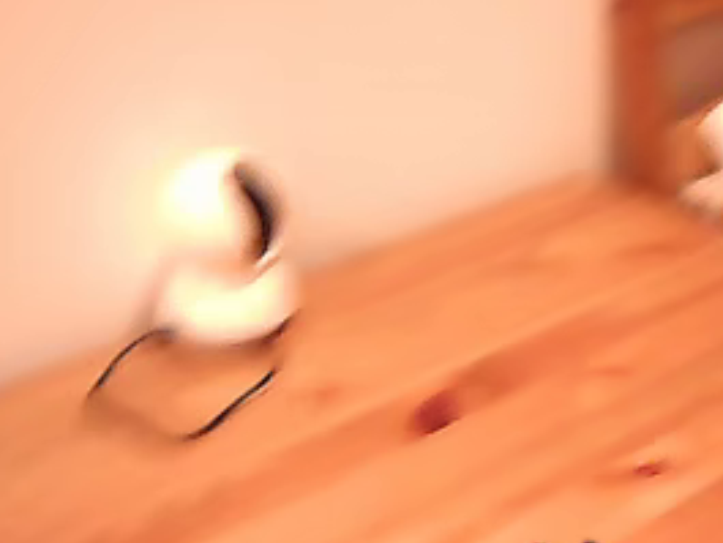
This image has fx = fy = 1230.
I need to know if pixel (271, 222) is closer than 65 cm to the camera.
no

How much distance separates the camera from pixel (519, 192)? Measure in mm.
1029 mm from the camera.

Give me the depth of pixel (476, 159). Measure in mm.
I'd estimate 983 mm.

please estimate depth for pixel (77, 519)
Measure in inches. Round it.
That's 28 in.

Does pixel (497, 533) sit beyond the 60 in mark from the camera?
no

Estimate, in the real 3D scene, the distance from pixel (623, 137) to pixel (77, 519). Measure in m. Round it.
0.59 m or so.

